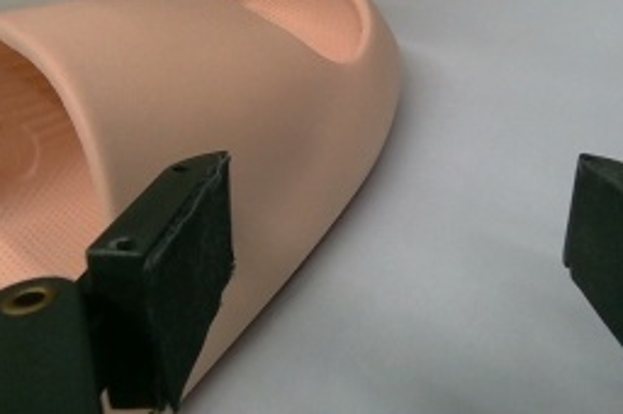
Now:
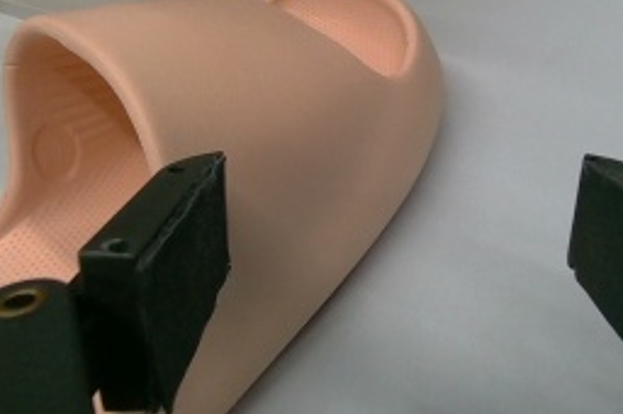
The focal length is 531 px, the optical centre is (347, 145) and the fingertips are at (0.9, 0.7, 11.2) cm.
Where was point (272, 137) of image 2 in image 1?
[215, 125]
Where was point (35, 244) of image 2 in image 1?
out of view
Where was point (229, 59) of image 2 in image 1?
[172, 50]
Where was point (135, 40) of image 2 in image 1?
[77, 36]
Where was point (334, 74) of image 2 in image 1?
[285, 63]
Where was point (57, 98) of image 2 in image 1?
[11, 98]
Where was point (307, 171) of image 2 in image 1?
[254, 157]
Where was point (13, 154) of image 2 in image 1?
out of view
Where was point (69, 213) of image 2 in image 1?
[29, 210]
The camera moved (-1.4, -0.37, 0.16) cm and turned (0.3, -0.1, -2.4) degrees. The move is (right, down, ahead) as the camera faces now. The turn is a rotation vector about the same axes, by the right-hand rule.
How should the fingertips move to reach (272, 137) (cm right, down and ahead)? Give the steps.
Same point in image 1: (215, 125)
Lens distortion: small
Corrected for the turn = (215, 125) rotated by (-0.3, 0.1, 2.4) degrees = (217, 122)
Disparity in x = 217 - 272 = -55 px
Pixels from centre = 217 - 347 = -130 px
Depth = (focal length × move right - pixels from centre × move ahead) / disparity = (531 × (-1.4) - (-130) × 0.16) / (-55) = (-743.4 - (-20.8)) / (-55) = -722.6 / (-55) = 13.1 cm
Right of the camera = (x - centre x) × depth / focal length = (272 - 347) × 13.1 / 531 = -1.9 cm
Down from the camera = (y - centre y) × depth / focal length = (137 - 145) × 13.1 / 531 = -0.2 cm
From the fingertips = (right, down, depth) - fingertips = (-1.9, -0.2, 13.1) - (0.9, 0.7, 11.2) = (-2.8, -0.9, 1.9) cm
Is that point where the fingertips would close? no
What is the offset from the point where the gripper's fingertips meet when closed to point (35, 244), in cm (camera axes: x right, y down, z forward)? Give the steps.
Same point in image 1: out of view, so can't triangulate
Depth by eye ≈ 15.5 cm
Right of the camera = (x - centre x) × depth / focal length = (35 - 347) × 15.5 / 531 = -9.1 cm
Down from the camera = (y - centre y) × depth / focal length = (244 - 145) × 15.5 / 531 = 2.9 cm
From the fingertips = (right, down, depth) - fingertips = (-9.1, 2.9, 15.5) - (0.9, 0.7, 11.2) = (-10.0, 2.2, 4.3) cm
Is that point where the fingertips would close? no
